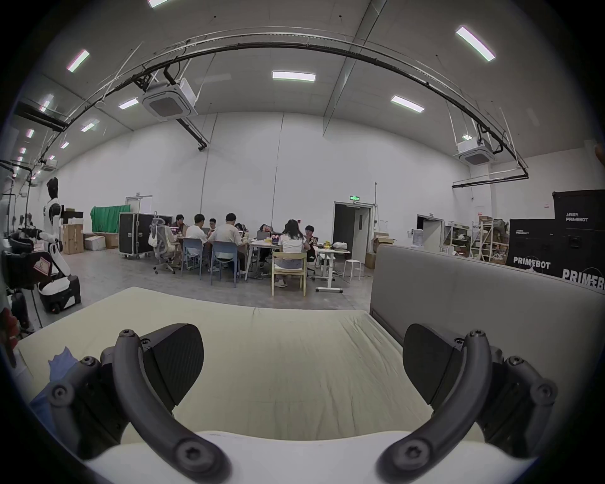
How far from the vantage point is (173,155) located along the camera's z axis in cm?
517.9

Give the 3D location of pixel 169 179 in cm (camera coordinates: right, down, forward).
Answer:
(-496.5, -236.7, 524.6)

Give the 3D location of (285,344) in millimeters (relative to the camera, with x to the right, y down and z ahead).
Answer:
(-81, 500, 788)

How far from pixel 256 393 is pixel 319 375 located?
25.5 cm

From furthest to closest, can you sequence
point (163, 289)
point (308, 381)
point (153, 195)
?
point (153, 195) → point (163, 289) → point (308, 381)

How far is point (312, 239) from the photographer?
13.172ft

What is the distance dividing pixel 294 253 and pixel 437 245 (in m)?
7.788

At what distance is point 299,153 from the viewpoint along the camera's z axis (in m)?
5.733

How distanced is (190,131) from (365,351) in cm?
610.6

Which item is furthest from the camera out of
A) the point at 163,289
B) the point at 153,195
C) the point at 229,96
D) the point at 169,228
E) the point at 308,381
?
the point at 153,195

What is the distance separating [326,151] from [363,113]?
2.035m

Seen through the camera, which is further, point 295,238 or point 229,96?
point 229,96

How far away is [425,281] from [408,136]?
8.250 m

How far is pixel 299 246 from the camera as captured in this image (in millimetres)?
2818

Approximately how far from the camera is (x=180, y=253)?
3443 millimetres

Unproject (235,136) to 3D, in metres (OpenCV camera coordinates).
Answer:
(-2.375, -3.788, 5.432)

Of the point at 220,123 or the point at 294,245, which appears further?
the point at 220,123

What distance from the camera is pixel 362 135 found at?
5.913m

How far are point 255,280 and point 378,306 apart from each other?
9.227 feet

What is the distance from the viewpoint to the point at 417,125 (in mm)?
5072

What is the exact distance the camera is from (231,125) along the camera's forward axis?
17.614ft

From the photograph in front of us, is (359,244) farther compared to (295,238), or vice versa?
(359,244)

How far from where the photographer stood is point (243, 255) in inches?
133.70
